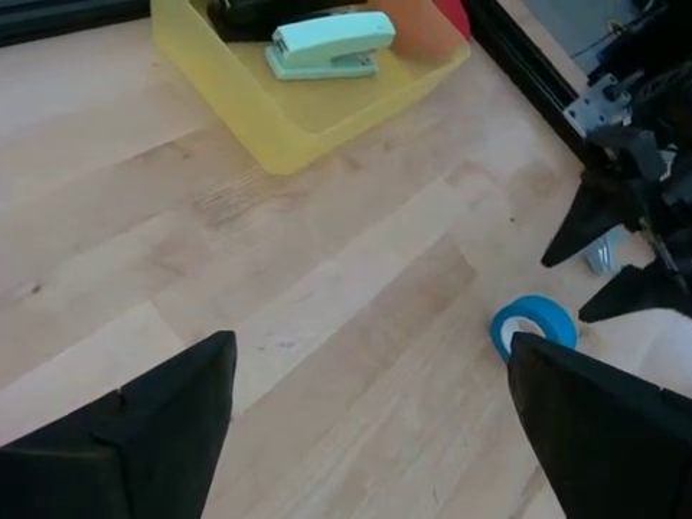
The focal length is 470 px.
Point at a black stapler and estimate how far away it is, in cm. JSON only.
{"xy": [245, 20], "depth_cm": 40.1}
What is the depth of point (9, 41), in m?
0.323
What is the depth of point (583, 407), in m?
0.077
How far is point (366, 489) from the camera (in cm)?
30.5
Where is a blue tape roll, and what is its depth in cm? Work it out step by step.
Location: (534, 309)
Edge pixels: (490, 334), (569, 317)
Apparent span = √((569 − 490)² + (334 − 317)²) = 81 px
Real span ≈ 6.3 cm
Distance = focal length × real span / apparent span = 470 × 6.3 / 81 = 36.6 cm
